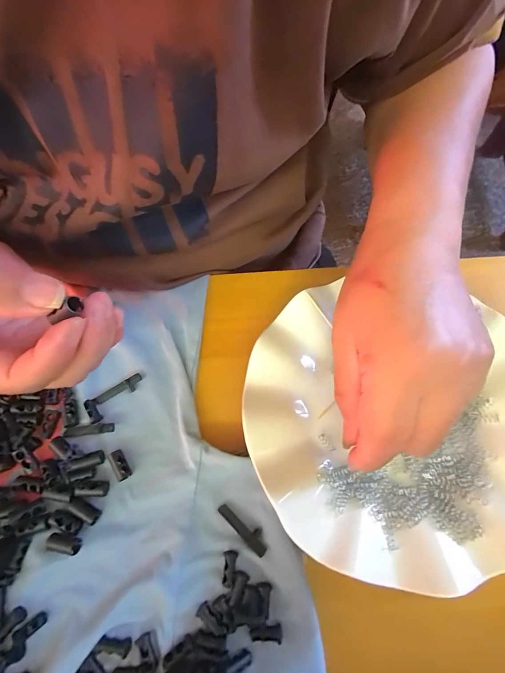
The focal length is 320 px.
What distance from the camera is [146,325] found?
0.245 meters

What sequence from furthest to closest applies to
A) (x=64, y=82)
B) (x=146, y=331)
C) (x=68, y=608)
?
(x=146, y=331) → (x=68, y=608) → (x=64, y=82)

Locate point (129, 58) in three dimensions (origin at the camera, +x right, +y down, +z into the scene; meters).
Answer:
(-0.055, -0.124, 0.145)

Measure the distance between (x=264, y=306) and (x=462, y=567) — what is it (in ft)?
0.634

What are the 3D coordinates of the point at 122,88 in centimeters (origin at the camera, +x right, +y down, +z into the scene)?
(-6.1, -11.7, 15.2)

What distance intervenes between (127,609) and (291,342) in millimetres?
179

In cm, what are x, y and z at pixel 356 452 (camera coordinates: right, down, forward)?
(5.4, 6.1, 16.8)

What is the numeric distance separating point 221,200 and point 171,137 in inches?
2.70

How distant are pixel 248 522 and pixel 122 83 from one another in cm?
24.0

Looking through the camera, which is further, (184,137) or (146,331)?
(146,331)

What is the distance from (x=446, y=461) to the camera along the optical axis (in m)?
0.196

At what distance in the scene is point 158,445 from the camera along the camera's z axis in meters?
0.212

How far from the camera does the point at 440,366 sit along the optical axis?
0.471 feet

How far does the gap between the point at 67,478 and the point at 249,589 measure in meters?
0.126

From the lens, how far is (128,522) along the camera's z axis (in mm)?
195

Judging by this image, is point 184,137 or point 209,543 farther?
point 209,543

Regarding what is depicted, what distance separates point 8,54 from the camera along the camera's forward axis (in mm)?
146

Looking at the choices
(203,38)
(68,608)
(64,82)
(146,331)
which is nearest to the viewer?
(203,38)

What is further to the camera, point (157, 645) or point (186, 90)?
point (157, 645)

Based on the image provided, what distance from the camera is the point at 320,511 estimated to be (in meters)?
0.183

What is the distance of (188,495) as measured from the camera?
7.82 inches

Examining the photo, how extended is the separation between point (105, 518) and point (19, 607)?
0.196 feet

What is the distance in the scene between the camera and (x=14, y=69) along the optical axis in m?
0.151
